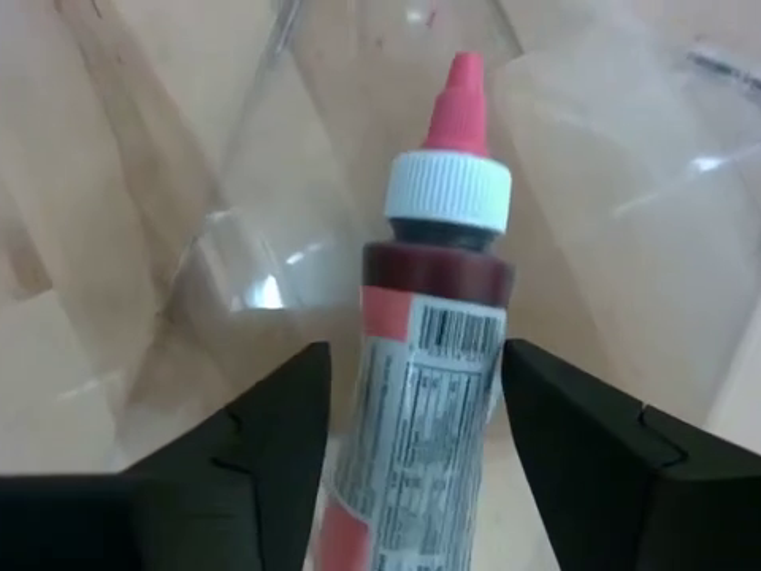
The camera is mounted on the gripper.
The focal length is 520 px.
Query: Sideways move to line up with the small bottle at (422, 373), please.
Result: It's 0.3 cm left.
Query: The small bottle at (422, 373) is how far from the camera?
Result: 9.7 cm from the camera.
